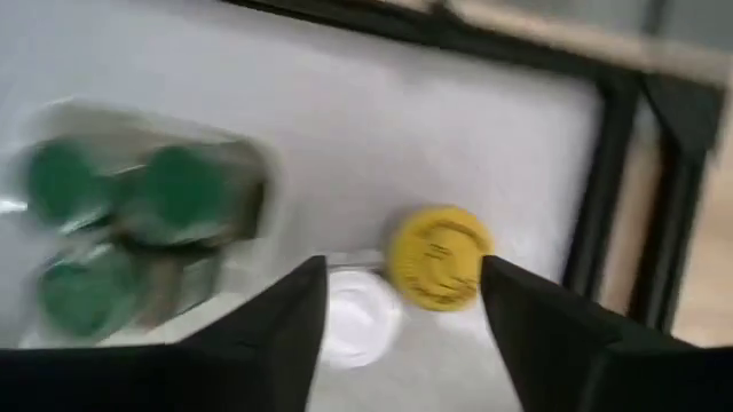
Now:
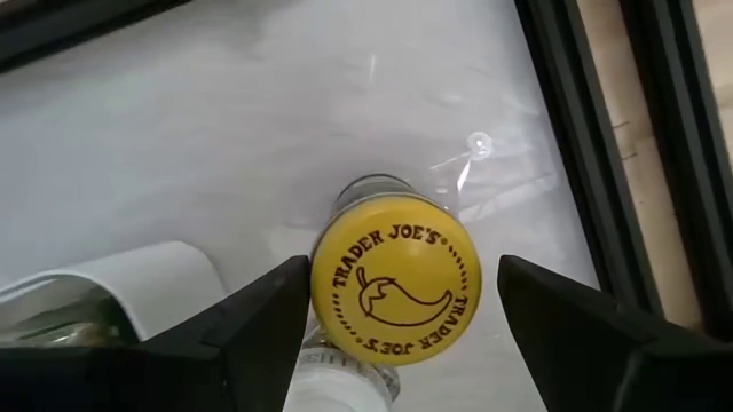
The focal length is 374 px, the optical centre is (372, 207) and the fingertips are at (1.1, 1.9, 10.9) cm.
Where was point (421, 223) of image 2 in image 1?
[471, 227]
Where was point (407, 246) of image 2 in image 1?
[459, 236]
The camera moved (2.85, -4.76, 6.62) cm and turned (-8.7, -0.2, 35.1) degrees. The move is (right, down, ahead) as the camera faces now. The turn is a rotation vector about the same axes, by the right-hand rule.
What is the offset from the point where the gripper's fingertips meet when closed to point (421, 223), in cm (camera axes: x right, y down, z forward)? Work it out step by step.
Match in image 1: (471, 227)
Lens distortion: small
Without the rotation = (471, 227) rotated by (8.7, 0.2, -35.1) degrees = (450, 111)
Parallax in y = 111 - 223 = -112 px
Pixels from centre = 111 - 207 = -96 px
Depth = (focal length · move down - pixels from centre · move ahead) / parallax = (374 · (-4.76) - (-96) · 6.62) / (-112) = (-1780.24 - (-635.52)) / (-112) = -1144.72 / (-112) = 10.2 cm
Right of the camera = (x - centre x) · depth / focal length = (421 - 372) · 10.2 / 374 = 1.3 cm
Down from the camera = (y - centre y) · depth / focal length = (223 - 207) · 10.2 / 374 = 0.4 cm
From the fingertips = (right, down, depth) - fingertips = (1.3, 0.4, 10.2) - (1.1, 1.9, 10.9) = (0.2, -1.5, -0.7) cm
Between the fingers? maybe
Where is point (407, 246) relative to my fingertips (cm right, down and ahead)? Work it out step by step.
Match in image 1: (459, 236)
Lens distortion: small
Without the rotation = (459, 236) rotated by (8.7, 0.2, -35.1) degrees = (445, 126)
Parallax in y = 126 - 246 = -120 px
Pixels from centre = 126 - 207 = -81 px
Depth = (focal length · move down - pixels from centre · move ahead) / parallax = (374 · (-4.76) - (-81) · 6.62) / (-120) = (-1780.24 - (-536.22)) / (-120) = -1244.02 / (-120) = 10.4 cm
Right of the camera = (x - centre x) · depth / focal length = (407 - 372) · 10.4 / 374 = 1.0 cm
Down from the camera = (y - centre y) · depth / focal length = (246 - 207) · 10.4 / 374 = 1.1 cm
From the fingertips = (right, down, depth) - fingertips = (1.0, 1.1, 10.4) - (1.1, 1.9, 10.9) = (-0.1, -0.8, -0.5) cm
Between the fingers? yes
